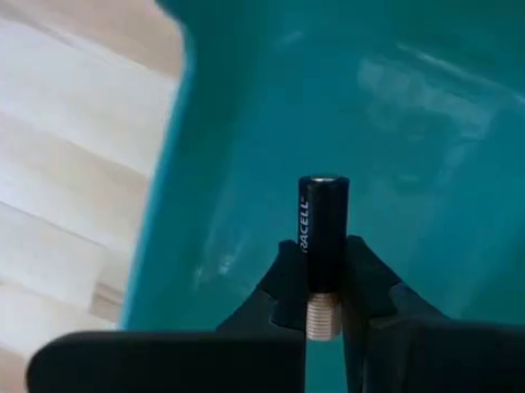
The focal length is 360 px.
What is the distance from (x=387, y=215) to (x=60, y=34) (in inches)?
5.90

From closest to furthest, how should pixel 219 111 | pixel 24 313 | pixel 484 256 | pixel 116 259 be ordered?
pixel 219 111
pixel 484 256
pixel 116 259
pixel 24 313

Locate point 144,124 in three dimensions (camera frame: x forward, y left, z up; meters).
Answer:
(0.150, 0.050, 0.030)

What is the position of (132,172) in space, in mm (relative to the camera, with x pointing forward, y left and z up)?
(158, 57, 11)

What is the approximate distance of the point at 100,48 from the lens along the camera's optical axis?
0.141 meters

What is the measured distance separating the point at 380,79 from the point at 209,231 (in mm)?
94

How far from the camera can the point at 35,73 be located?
5.83 inches

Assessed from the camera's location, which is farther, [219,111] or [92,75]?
[92,75]

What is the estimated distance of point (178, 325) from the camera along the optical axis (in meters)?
0.176

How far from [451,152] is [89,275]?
178 millimetres

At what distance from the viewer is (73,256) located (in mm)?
178

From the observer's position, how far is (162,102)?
145 mm

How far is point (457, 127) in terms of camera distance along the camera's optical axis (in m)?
0.130

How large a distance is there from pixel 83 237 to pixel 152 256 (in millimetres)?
68

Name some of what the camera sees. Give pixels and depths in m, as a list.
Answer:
- bin [412, 130]: 0.133 m
- black-and-copper battery [323, 218]: 0.094 m

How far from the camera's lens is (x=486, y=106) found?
0.126m

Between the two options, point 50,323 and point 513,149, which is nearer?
point 513,149

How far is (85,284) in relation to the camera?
184 mm
